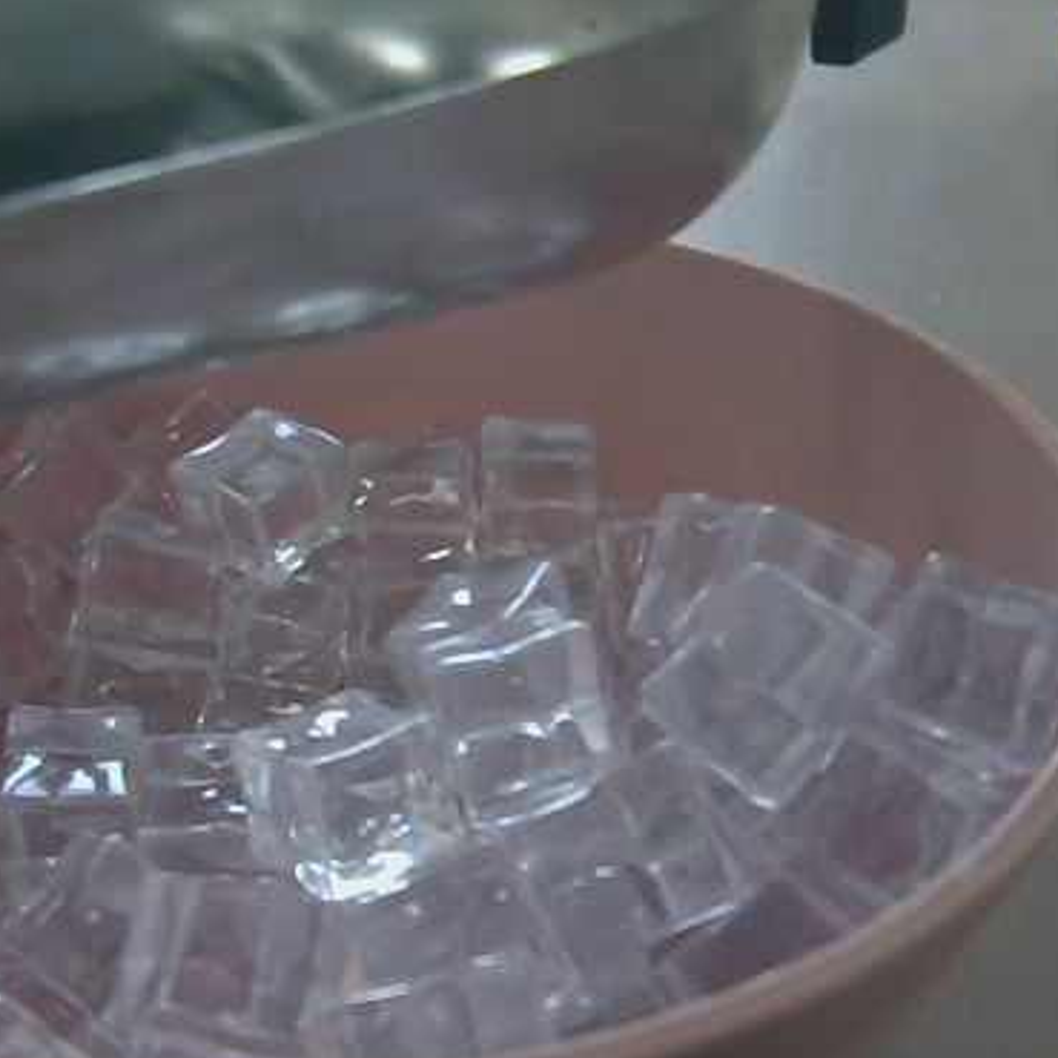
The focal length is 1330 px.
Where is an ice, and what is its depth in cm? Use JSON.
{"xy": [356, 758], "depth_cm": 18.2}
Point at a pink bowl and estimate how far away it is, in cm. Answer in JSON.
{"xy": [732, 379], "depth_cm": 24.4}
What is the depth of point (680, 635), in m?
0.198
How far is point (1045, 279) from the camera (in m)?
0.484
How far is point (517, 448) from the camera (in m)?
0.255
